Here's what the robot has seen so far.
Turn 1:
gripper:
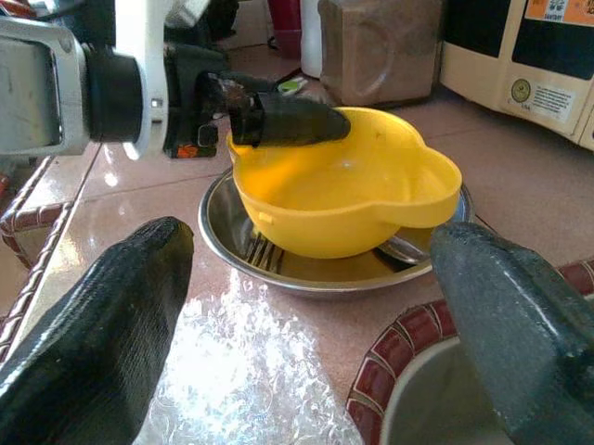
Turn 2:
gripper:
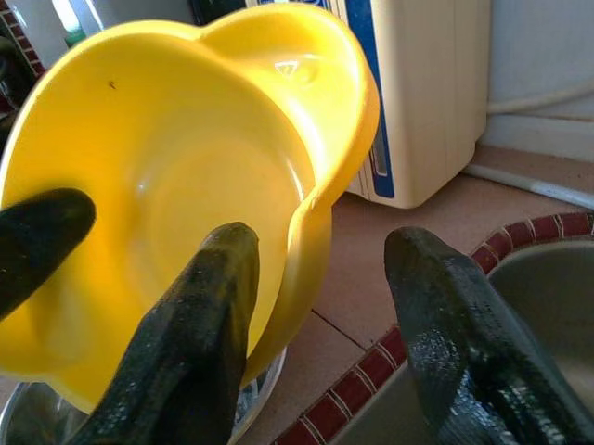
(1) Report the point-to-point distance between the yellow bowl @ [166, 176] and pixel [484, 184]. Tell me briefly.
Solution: roughly 27.5cm
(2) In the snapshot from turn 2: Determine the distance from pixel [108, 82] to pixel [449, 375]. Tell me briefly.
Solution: Best guess: 12.6cm.
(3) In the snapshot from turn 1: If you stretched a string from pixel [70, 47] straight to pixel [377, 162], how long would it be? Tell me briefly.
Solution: Around 17.6cm, point to point.
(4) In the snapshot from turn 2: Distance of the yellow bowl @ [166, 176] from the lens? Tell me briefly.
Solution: 15.5cm or so.
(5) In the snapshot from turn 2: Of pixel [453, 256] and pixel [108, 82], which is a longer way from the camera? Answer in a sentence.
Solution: Pixel [108, 82] is more distant.
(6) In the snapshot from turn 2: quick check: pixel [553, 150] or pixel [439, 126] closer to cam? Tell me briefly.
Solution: Pixel [439, 126], by the look of it.
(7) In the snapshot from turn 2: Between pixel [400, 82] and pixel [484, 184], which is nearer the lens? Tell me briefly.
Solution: Pixel [400, 82], I think.
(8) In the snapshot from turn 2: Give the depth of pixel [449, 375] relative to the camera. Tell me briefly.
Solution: Roughly 6.2cm.
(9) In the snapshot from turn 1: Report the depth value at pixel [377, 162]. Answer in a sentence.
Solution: It's roughly 24.2cm from the lens.
